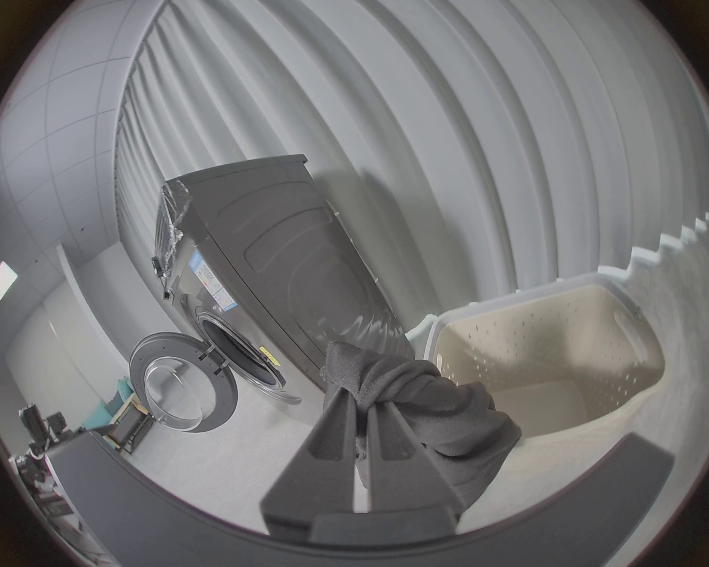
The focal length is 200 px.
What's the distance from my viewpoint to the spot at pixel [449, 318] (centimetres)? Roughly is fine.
Its depth is about 39 cm.

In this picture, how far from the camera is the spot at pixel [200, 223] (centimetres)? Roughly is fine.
26 cm.

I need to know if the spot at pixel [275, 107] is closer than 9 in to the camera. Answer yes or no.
No

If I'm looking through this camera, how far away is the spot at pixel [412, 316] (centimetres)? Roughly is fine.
89 cm.

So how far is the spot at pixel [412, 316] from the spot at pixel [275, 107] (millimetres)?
Straight line: 1037 mm.

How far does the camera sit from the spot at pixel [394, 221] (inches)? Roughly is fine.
The spot at pixel [394, 221] sits about 27 in away.

